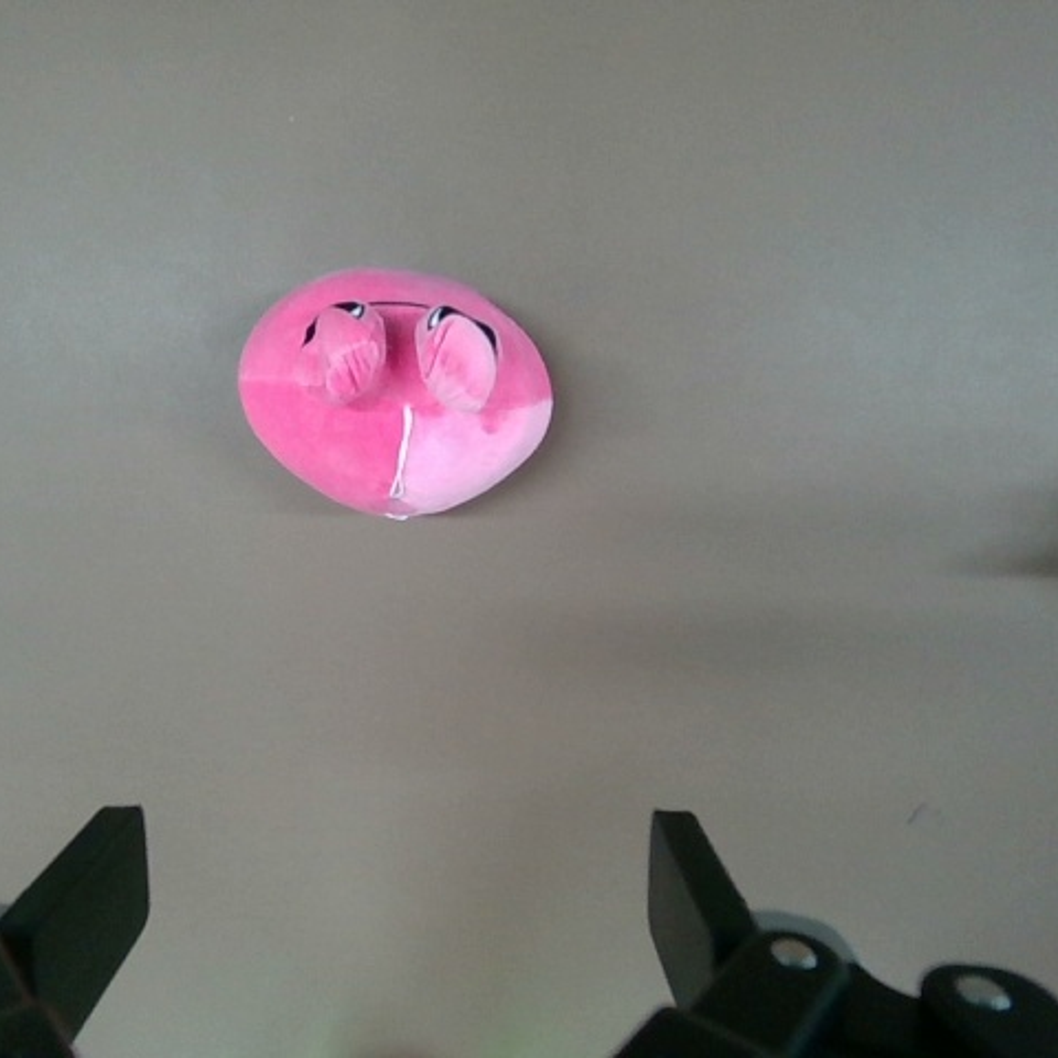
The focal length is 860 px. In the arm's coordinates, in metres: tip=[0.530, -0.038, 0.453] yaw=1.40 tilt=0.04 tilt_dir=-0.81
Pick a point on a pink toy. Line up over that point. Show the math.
Pink toy: pixel (395, 393)
Going straight down, the gripper lands at: (454, 548)
Gap right in the picture ≈ -0.026 m
Gap up in the picture ≈ 0.104 m
Picture right, in the arm's axes = (cos(yaw), sin(yaw)) = (cos(1.40), sin(1.40)) = (0.170, 0.985)
Picture up, in the arm's axes = (-sin(yaw), cos(yaw)) = (-0.985, 0.170)
Move = gap right × picture right + gap up × picture up = -0.026 × (0.170, 0.985) + 0.104 × (-0.985, 0.170) = (-0.107, -0.008) m
Goal = tip + move = (0.530, -0.038) + (-0.107, -0.008) = (0.423, -0.046) m
Distance to move = √((-0.107)² + (-0.008)²) = 0.107 m
Lined up to begin with (within 0.02 m)? 0.107 ≥ 0.02, so no
